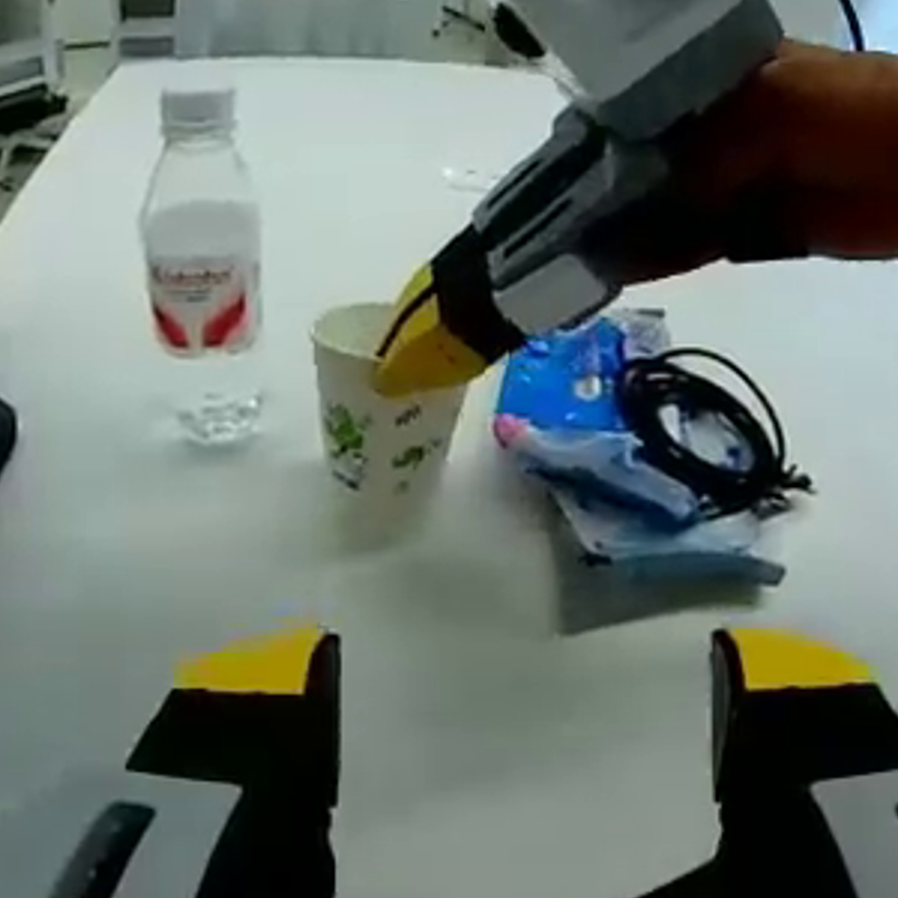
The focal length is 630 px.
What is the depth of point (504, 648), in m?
0.241
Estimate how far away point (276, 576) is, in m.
0.242
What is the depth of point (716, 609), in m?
0.274
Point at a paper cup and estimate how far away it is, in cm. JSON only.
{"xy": [384, 441], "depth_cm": 24.6}
